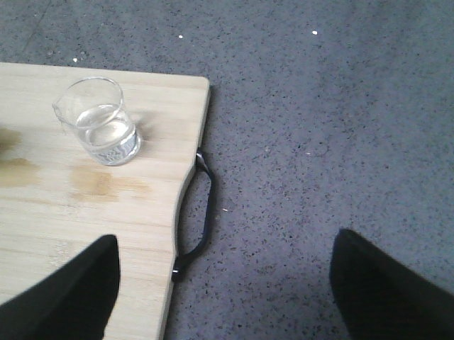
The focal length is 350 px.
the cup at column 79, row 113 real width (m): 0.05
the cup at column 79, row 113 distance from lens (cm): 27
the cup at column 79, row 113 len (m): 0.07
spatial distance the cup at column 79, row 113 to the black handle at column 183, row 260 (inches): 5
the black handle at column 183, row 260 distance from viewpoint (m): 0.26
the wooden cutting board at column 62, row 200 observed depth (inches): 11
